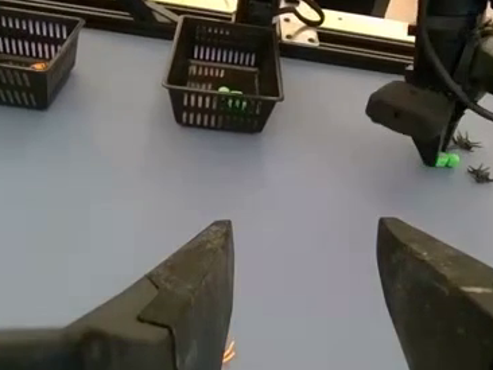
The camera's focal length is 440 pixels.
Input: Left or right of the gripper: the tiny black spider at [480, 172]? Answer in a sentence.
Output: To line up with the tiny black spider at [480, 172], the gripper must shift right.
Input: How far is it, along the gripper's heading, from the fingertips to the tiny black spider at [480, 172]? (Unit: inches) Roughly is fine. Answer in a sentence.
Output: The tiny black spider at [480, 172] lies ahead of the gripper tips, along the gripper axis, by 13 inches.
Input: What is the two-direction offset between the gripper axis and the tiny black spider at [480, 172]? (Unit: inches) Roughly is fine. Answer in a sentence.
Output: Move the gripper 9 inches to the right and 4 inches down.
